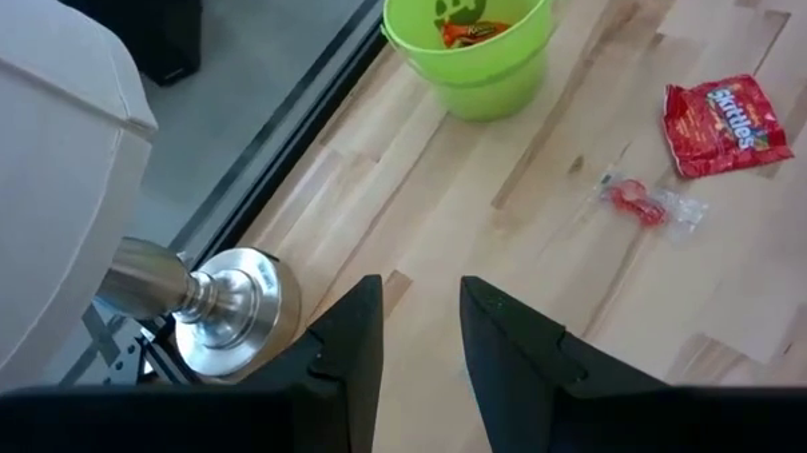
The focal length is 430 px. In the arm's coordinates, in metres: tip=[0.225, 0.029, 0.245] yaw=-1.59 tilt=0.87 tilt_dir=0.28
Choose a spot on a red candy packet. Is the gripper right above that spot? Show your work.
Red candy packet: at (724, 135)
Going straight down, the gripper lands at: (512, 390)
Error right in the image ≈ 0.187 m
Error up in the image ≈ 0.177 m
Image right, in the arm's axes = (cos(yaw), sin(yaw)) = (cos(-1.59), sin(-1.59)) = (-0.019, -1.000)
Image up, in the arm's axes = (-sin(yaw), cos(yaw)) = (1.000, -0.019)
Move = error right * image right + error up * image up = 0.187 * (-0.019, -1.000) + 0.177 * (1.000, -0.019) = (0.173, -0.190) m
Target = tip + move = (0.225, 0.029) + (0.173, -0.190) = (0.398, -0.161) m
Distance to move = sqrt(0.173^2 + (-0.190)^2) = 0.257 m
Lined up (within 0.02 m)? 0.257 >= 0.02, so no
